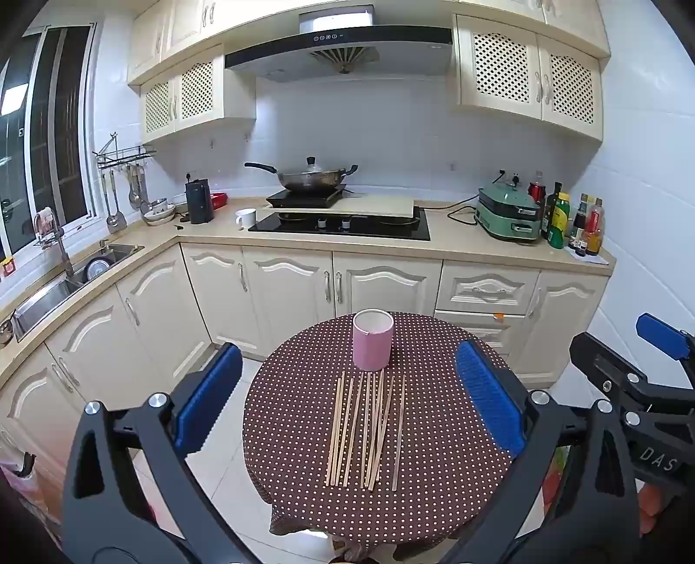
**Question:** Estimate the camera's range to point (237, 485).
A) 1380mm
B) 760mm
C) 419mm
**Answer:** B)

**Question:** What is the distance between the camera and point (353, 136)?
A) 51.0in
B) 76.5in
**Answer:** A)

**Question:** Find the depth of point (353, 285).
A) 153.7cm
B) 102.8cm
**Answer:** B)

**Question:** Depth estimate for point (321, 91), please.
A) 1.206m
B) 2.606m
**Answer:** A)

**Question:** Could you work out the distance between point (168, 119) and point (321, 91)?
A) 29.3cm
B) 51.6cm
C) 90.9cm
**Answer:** C)

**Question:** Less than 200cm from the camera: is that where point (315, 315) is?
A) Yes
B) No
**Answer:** A)

